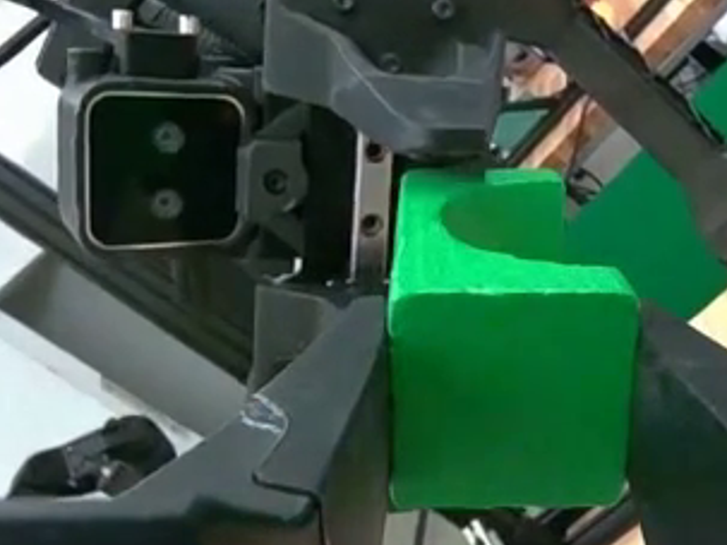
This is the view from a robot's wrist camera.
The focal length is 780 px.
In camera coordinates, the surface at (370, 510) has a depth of 83 millimetres.
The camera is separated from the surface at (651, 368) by 86 millimetres.
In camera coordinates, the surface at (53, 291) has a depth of 4578 millimetres.
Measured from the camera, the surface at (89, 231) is 210 millimetres away.
